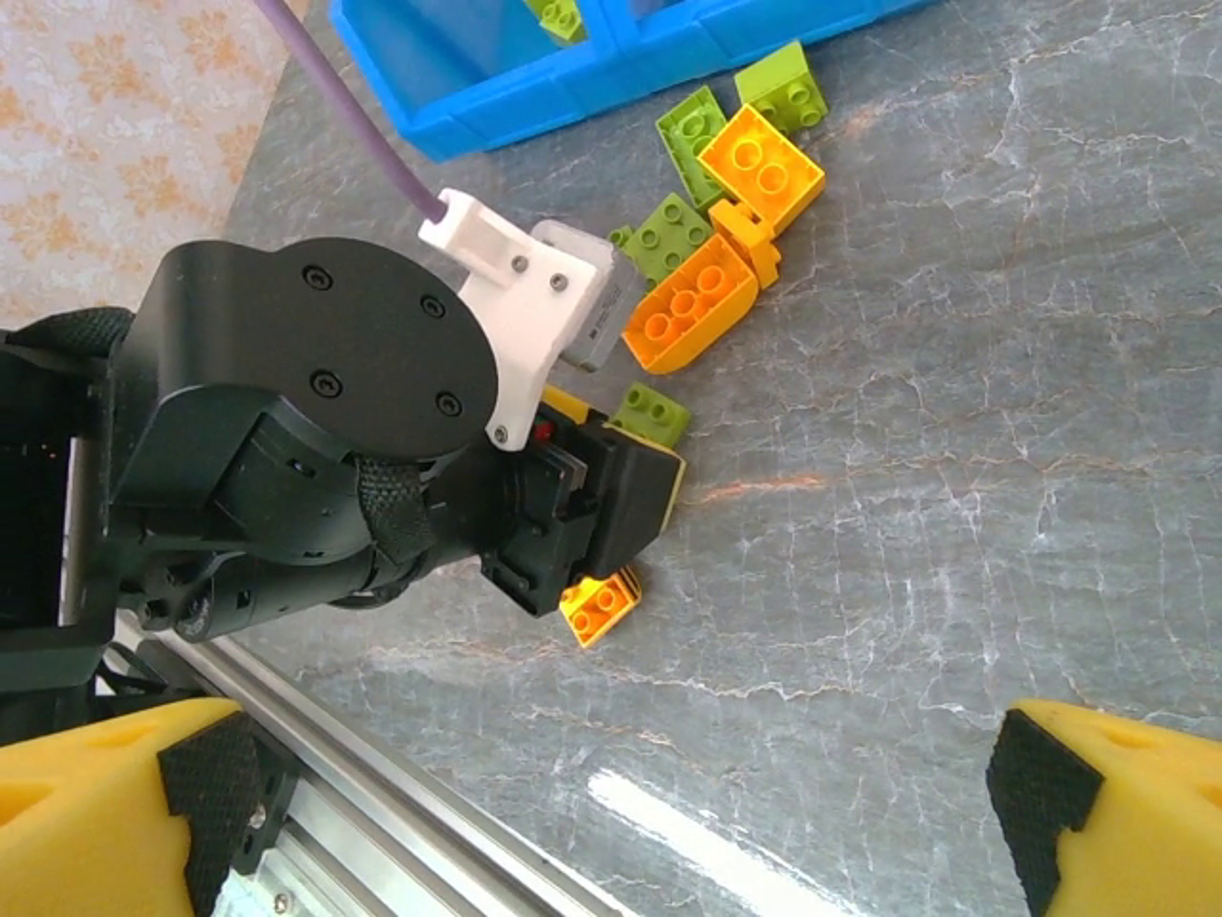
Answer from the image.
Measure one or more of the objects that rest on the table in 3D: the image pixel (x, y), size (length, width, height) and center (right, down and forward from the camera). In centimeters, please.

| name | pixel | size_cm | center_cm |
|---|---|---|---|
| orange toy block | [753, 239] | [3.3, 1.6, 3.1] | [6.3, -9.7, 33.3] |
| orange toy block | [764, 170] | [4.8, 3.2, 3.5] | [7.2, -12.4, 33.3] |

